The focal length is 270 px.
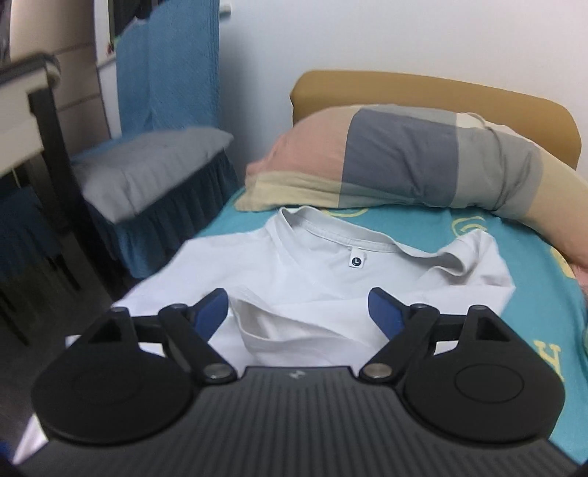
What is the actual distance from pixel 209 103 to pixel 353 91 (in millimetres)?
389

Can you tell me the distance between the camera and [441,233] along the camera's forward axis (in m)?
0.320

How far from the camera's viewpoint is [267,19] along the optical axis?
68.2cm

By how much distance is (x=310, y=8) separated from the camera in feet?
2.038

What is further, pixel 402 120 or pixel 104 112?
pixel 104 112

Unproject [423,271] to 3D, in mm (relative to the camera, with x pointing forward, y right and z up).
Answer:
(255, 125, -43)

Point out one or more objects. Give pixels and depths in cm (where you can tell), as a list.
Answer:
- teal bedsheet (533,323)
- striped pillow (423,165): 33.9 cm
- tan headboard (423,88): 55.5 cm
- folded-over sleeve (290,330)
- collar (342,239): 30.1 cm

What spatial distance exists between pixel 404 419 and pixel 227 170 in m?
0.821

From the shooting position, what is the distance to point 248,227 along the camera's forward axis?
35.9 centimetres

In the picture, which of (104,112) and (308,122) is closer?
(308,122)

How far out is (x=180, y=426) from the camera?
3.8 cm

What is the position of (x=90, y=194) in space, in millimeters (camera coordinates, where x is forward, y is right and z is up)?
(448, -439, 71)

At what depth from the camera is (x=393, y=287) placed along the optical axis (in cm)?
24.7

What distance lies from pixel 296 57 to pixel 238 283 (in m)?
0.755

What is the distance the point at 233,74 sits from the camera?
83.3 centimetres

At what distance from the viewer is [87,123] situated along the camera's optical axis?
3.711ft

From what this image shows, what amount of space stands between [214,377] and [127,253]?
65.4cm

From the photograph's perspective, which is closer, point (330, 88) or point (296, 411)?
point (296, 411)
